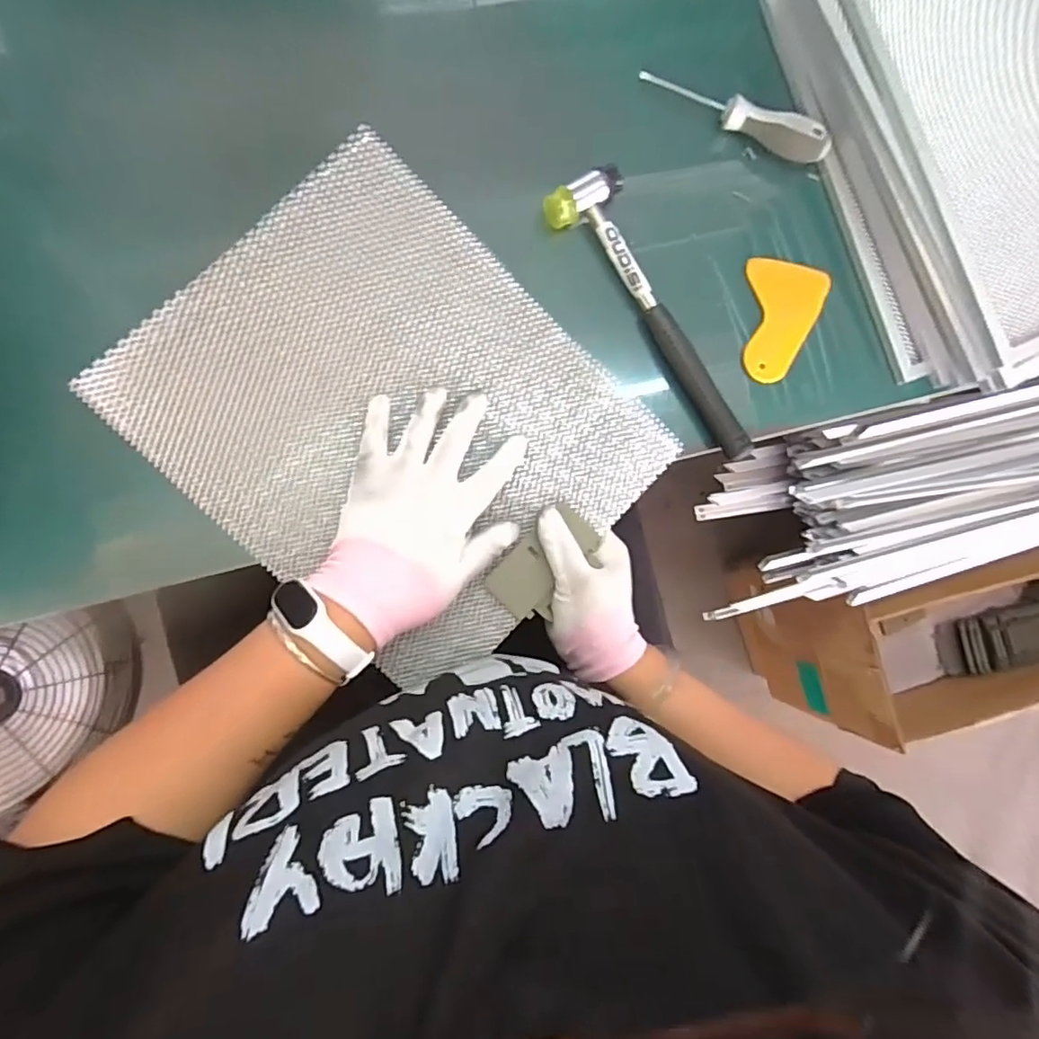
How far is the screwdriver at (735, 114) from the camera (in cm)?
45.9
